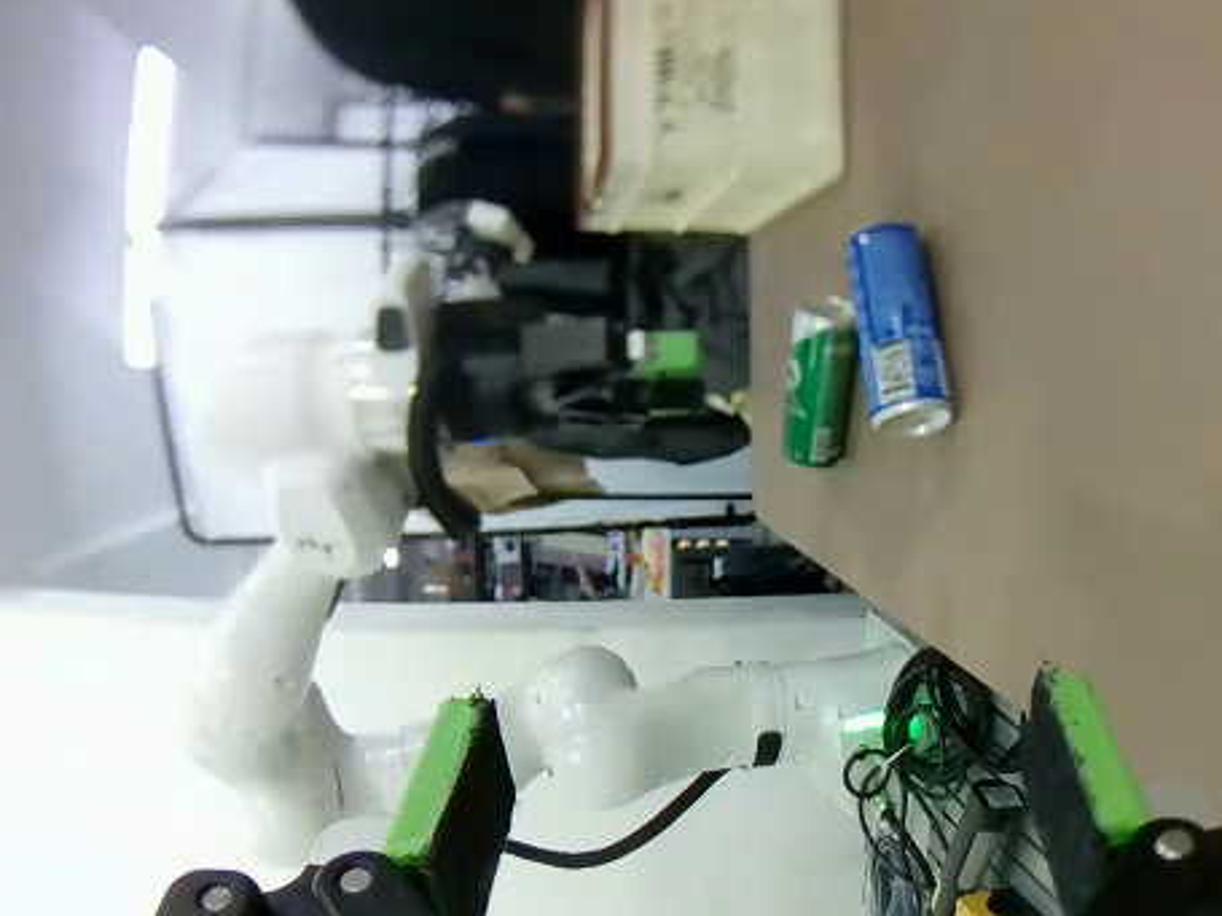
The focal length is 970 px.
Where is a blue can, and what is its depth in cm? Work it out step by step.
Pixel: (906, 382)
Edge pixels: (860, 337), (939, 323)
Span in pixels = √((939 − 860)² + (337 − 323)²) = 80 px
Real span ≈ 5.0 cm
Depth = focal length × real span ÷ span in pixels = 970 × 5.0 ÷ 80 = 60.6 cm
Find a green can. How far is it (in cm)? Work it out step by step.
Pixel: (823, 329)
Edge pixels: (817, 466), (825, 300)
Span in pixels = √((825 − 817)² + (466 − 300)²) = 166 px
Real span ≈ 14.0 cm
Depth = focal length × real span ÷ span in pixels = 970 × 14.0 ÷ 166 = 81.8 cm
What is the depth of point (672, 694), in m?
0.954
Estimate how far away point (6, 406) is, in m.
1.831
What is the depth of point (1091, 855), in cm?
10.3
